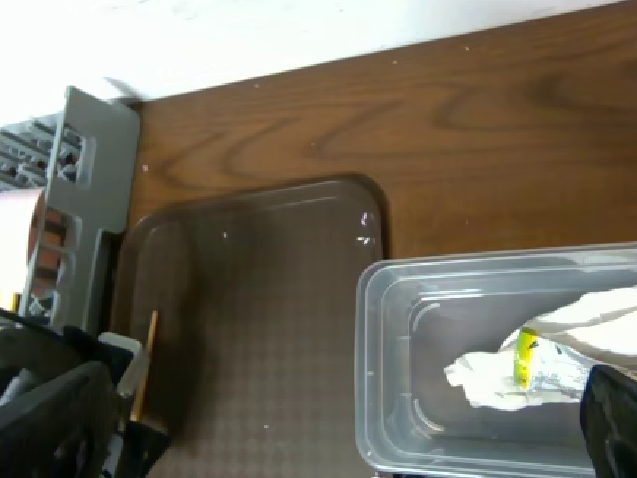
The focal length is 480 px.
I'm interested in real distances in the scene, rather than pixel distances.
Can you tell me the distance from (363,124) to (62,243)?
32.7 centimetres

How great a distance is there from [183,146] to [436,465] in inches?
17.04

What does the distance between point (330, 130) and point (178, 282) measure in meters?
0.226

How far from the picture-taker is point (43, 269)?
1.542ft

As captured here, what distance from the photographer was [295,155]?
501 millimetres

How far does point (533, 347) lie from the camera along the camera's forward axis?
1.080 ft

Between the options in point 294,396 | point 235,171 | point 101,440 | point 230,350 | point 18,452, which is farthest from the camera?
point 235,171

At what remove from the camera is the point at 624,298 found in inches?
12.63

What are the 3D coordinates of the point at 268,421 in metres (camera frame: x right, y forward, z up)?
(-0.044, 0.427, -0.163)

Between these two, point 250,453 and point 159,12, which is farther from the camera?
point 159,12

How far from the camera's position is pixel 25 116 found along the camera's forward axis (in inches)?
26.02

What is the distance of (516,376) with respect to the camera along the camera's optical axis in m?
0.338

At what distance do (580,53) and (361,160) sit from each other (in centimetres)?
22.1

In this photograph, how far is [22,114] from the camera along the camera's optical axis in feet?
2.156

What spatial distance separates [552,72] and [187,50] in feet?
1.217

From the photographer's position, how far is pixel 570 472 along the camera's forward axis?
30.4 centimetres

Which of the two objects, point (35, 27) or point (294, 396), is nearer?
point (294, 396)

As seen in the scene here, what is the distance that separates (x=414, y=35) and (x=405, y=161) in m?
0.137

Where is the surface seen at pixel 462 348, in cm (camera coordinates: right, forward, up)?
(11.7, 37.8, -8.8)

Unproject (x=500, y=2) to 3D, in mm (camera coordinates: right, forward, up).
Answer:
(169, 426, 220)

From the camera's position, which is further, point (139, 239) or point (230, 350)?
point (139, 239)

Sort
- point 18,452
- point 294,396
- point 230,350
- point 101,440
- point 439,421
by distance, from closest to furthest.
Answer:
point 18,452 < point 101,440 < point 439,421 < point 294,396 < point 230,350

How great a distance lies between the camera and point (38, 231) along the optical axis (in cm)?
46.8
